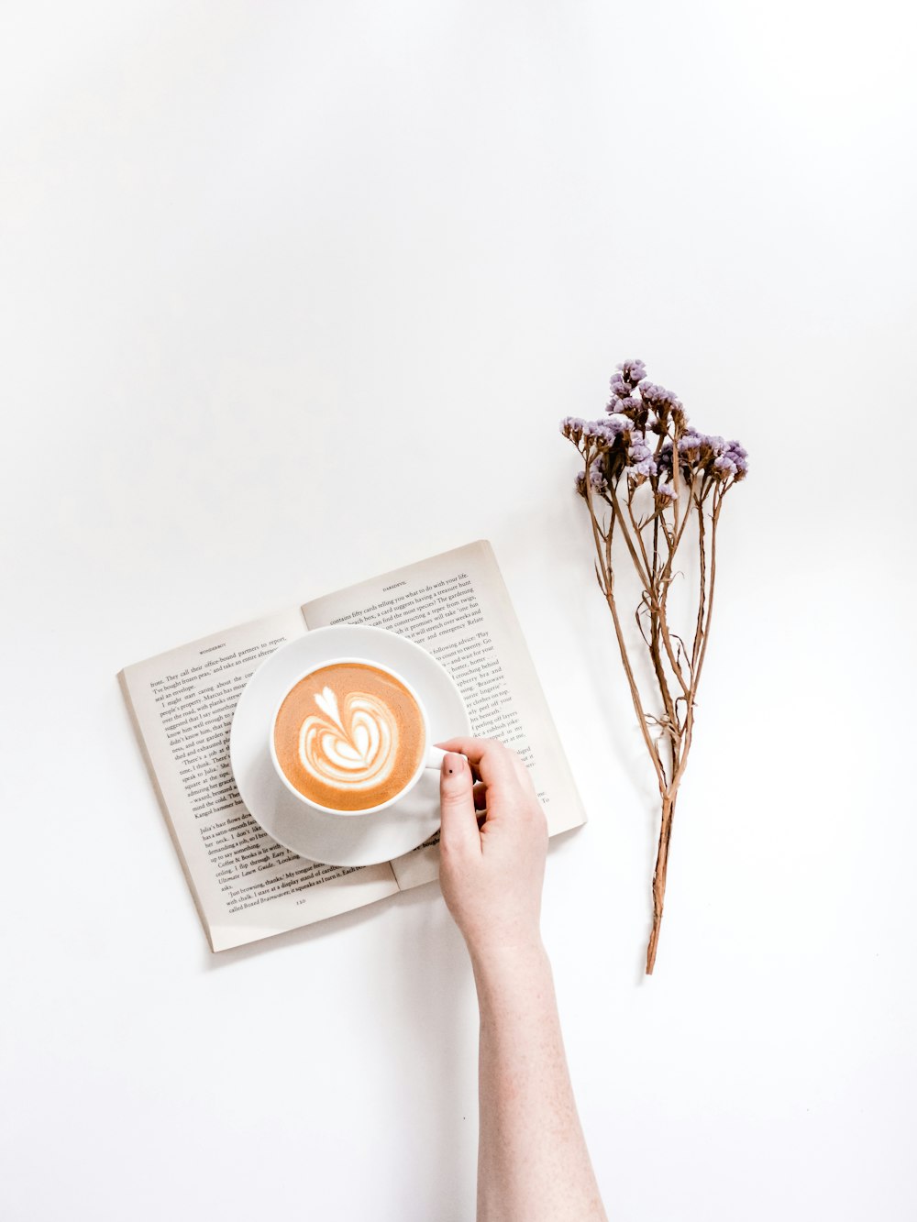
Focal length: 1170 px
What's the camera's distance to the white ceramic cup in cm? Leave out the unit.
71.2
What is the distance between the camera and the white saucer in cm? Leave out the unit.
75.1
Is the dried flower bouquet out past 50 centimeters from the camera?
Yes
Distance, the dried flower bouquet near 655,542 to the book page near 476,665 in cm? Leave out the unit.
14.3
What's the depth of the open book in this frame in cm? Leave out the unit.
77.5
How far does the open book near 218,681 sit from the white ceramic cup near 425,754 in cm? Leave out the unit.
15.9
Report the depth value at the book page near 476,665. [cm] Leave out the unit.
77.8
